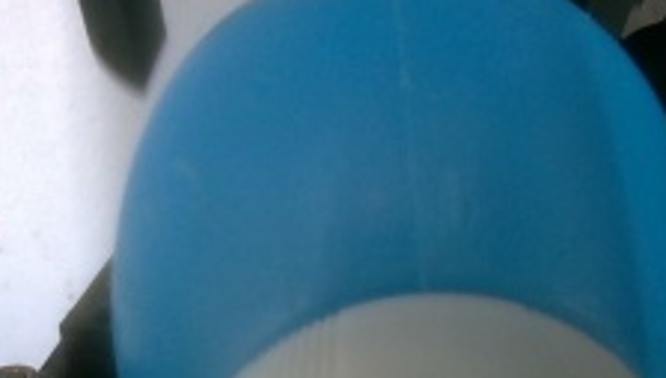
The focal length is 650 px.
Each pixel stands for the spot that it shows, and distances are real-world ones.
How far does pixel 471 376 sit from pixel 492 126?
3.5 cm

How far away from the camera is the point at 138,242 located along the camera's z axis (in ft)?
0.292

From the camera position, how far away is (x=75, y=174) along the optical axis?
0.273m

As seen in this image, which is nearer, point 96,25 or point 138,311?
point 138,311

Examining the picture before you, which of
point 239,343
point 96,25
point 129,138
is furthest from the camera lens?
point 129,138

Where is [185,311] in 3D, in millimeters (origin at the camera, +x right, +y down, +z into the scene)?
(-20, 16, 84)

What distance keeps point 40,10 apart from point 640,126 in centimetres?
23.7

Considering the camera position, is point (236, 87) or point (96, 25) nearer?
point (236, 87)

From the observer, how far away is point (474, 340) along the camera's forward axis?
65 mm

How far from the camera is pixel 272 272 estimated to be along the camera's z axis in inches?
3.17

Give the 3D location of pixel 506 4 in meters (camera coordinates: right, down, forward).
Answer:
(0.024, -0.025, 0.093)

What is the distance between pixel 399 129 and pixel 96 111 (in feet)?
0.698

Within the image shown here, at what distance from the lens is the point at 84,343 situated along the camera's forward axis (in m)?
0.094

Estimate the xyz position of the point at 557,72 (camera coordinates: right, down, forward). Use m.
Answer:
(0.030, -0.015, 0.088)

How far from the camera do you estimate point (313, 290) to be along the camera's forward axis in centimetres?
7.9

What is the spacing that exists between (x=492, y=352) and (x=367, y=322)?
0.014 m

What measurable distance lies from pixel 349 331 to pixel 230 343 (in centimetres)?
1.9

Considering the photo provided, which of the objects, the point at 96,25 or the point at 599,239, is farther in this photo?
the point at 96,25

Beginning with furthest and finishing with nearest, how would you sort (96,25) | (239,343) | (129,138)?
(129,138)
(96,25)
(239,343)

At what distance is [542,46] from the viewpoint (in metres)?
0.090

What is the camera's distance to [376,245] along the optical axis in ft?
0.259

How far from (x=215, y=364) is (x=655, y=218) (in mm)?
60

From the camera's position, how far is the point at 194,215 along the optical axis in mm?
86
